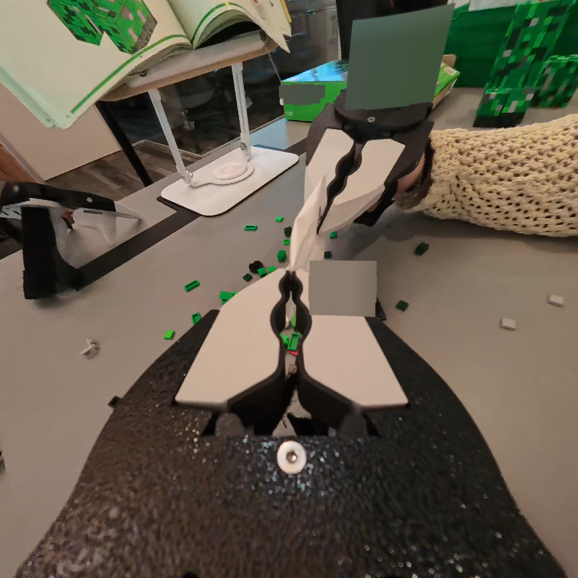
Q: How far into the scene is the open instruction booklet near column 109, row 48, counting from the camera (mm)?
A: The open instruction booklet near column 109, row 48 sits about 227 millimetres away.
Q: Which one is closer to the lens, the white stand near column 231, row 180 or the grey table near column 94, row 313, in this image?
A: I'd say the grey table.
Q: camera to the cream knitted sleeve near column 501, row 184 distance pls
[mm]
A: Its depth is about 239 millimetres.
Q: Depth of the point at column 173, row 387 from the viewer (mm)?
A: Close to 67 millimetres.
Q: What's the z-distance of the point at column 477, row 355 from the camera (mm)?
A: Roughly 184 millimetres.
